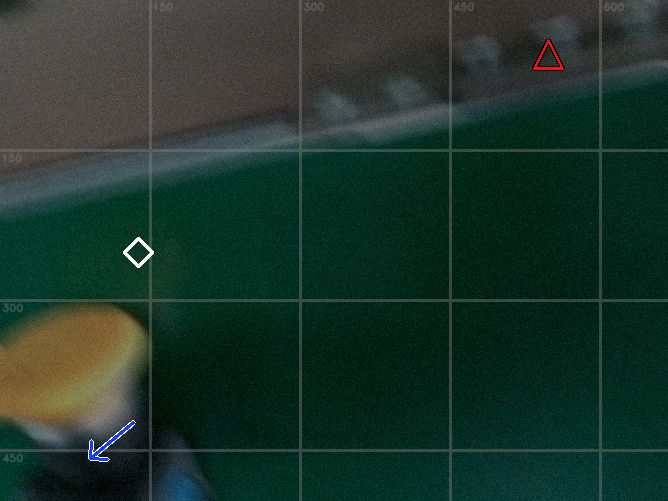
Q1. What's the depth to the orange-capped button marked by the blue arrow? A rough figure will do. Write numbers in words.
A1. Seven inches

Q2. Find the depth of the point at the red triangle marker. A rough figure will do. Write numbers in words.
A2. Six inches

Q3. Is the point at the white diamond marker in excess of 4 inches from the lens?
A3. Yep

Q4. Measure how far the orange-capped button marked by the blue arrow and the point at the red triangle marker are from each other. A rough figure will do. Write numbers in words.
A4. Five inches

